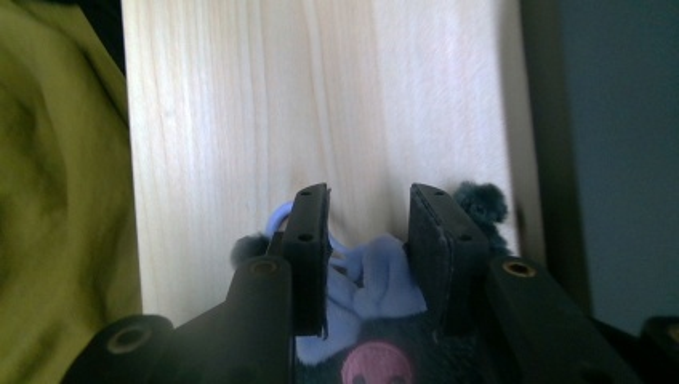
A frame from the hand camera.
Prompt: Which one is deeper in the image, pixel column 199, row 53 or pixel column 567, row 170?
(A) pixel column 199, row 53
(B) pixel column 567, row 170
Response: (A) pixel column 199, row 53

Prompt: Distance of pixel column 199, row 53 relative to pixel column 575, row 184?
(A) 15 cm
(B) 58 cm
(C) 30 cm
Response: (A) 15 cm

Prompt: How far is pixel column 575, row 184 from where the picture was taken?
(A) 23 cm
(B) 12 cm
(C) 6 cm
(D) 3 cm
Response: (B) 12 cm

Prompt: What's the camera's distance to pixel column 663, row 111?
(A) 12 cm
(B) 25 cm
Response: (A) 12 cm

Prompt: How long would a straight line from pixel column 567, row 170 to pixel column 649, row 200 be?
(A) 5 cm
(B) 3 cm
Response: (B) 3 cm

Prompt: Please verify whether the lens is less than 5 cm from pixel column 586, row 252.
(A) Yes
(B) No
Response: (B) No

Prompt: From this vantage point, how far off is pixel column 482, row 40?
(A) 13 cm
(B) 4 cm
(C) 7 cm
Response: (A) 13 cm

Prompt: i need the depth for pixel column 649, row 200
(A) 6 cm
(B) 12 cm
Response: (B) 12 cm

